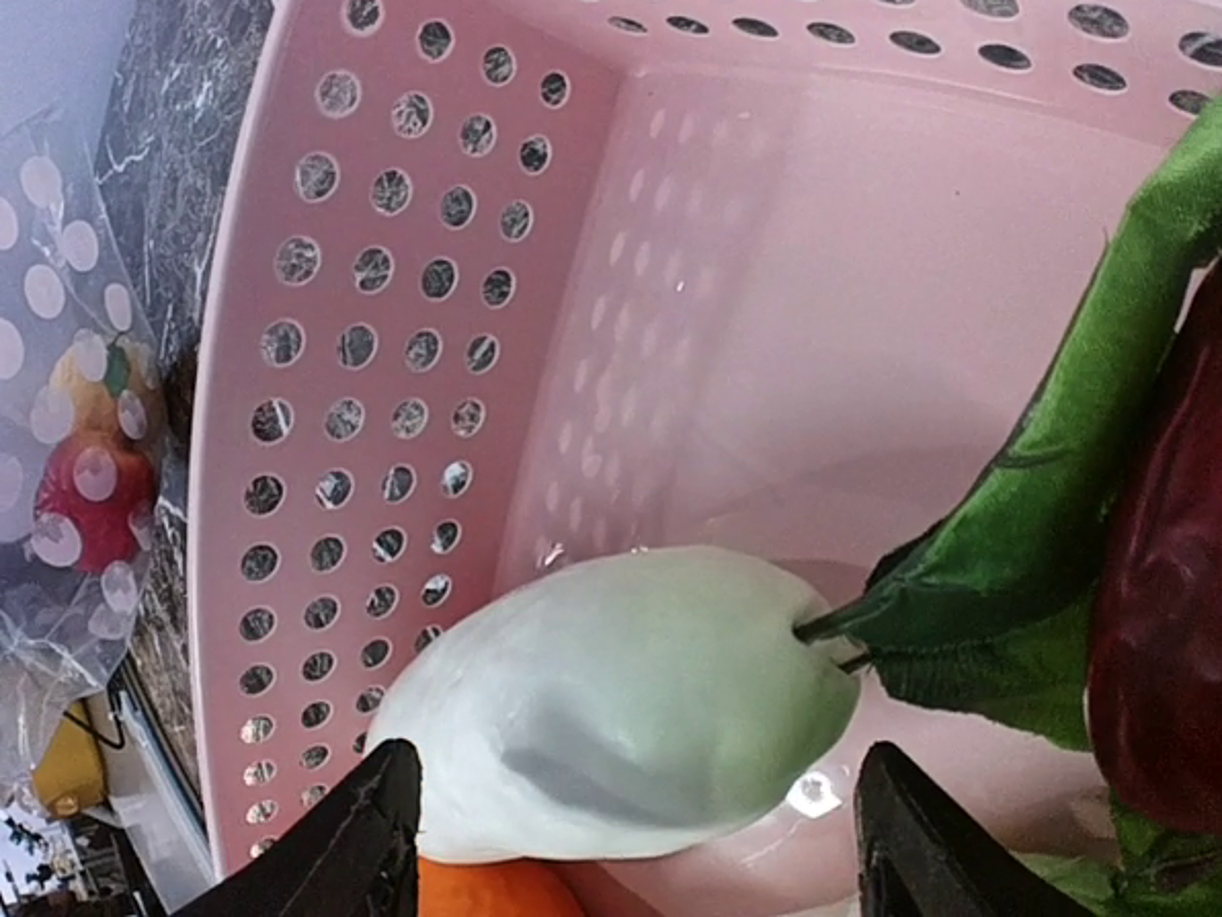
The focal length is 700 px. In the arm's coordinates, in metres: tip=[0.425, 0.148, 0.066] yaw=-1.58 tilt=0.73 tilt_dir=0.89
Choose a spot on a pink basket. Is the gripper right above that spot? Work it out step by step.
Pink basket: pixel (636, 238)
Spot straight below the gripper: (639, 782)
Gap right in the picture ≈ -0.033 m
Gap up in the picture ≈ 0.092 m
Picture right, in the arm's axes = (cos(yaw), sin(yaw)) = (cos(-1.58), sin(-1.58)) = (-0.009, -1.000)
Picture up, in the arm's axes = (-sin(yaw), cos(yaw)) = (1.000, -0.009)
Move = gap right × picture right + gap up × picture up = -0.033 × (-0.009, -1.000) + 0.092 × (1.000, -0.009) = (0.092, 0.032) m
Target = tip + move = (0.425, 0.148) + (0.092, 0.032) = (0.517, 0.180) m
Length of the move = √(0.092² + 0.032²) = 0.097 m
Lined up (within 0.02 m)? 0.097 ≥ 0.02, so no
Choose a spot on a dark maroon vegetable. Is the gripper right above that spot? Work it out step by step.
Dark maroon vegetable: pixel (1200, 649)
Spot straight below the gripper: (639, 782)
Gap right in the picture ≈ 0.068 m
Gap up in the picture ≈ 0.033 m
Picture right, in the arm's axes = (cos(yaw), sin(yaw)) = (cos(-1.58), sin(-1.58)) = (-0.009, -1.000)
Picture up, in the arm's axes = (-sin(yaw), cos(yaw)) = (1.000, -0.009)
Move = gap right × picture right + gap up × picture up = 0.068 × (-0.009, -1.000) + 0.033 × (1.000, -0.009) = (0.032, -0.068) m
Target = tip + move = (0.425, 0.148) + (0.032, -0.068) = (0.457, 0.080) m
Length of the move = √(0.032² + (-0.068)²) = 0.075 m
Lined up (within 0.02 m)? 0.075 ≥ 0.02, so no
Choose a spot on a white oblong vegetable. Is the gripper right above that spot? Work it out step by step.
White oblong vegetable: pixel (630, 706)
Spot straight below the gripper: (639, 782)
Gap right in the picture ≈ 0.001 m
Gap up in the picture ≈ 0.013 m
Picture right, in the arm's axes = (cos(yaw), sin(yaw)) = (cos(-1.58), sin(-1.58)) = (-0.009, -1.000)
Picture up, in the arm's axes = (-sin(yaw), cos(yaw)) = (1.000, -0.009)
Move = gap right × picture right + gap up × picture up = 0.001 × (-0.009, -1.000) + 0.013 × (1.000, -0.009) = (0.013, -0.001) m
Target = tip + move = (0.425, 0.148) + (0.013, -0.001) = (0.438, 0.147) m
Length of the move = √(0.013² + (-0.001)²) = 0.013 m
Lined up (within 0.02 m)? 0.013 < 0.02, so yes
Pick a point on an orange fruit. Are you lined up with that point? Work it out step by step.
Orange fruit: pixel (521, 887)
Spot straight below the gripper: (639, 782)
Gap right in the picture ≈ -0.054 m
Gap up in the picture ≈ -0.064 m
Picture right, in the arm's axes = (cos(yaw), sin(yaw)) = (cos(-1.58), sin(-1.58)) = (-0.009, -1.000)
Picture up, in the arm's axes = (-sin(yaw), cos(yaw)) = (1.000, -0.009)
Move = gap right × picture right + gap up × picture up = -0.054 × (-0.009, -1.000) + (-0.064) × (1.000, -0.009) = (-0.064, 0.055) m
Target = tip + move = (0.425, 0.148) + (-0.064, 0.055) = (0.361, 0.203) m
Length of the move = √((-0.064)² + 0.055²) = 0.084 m
Lined up (within 0.02 m)? 0.084 ≥ 0.02, so no
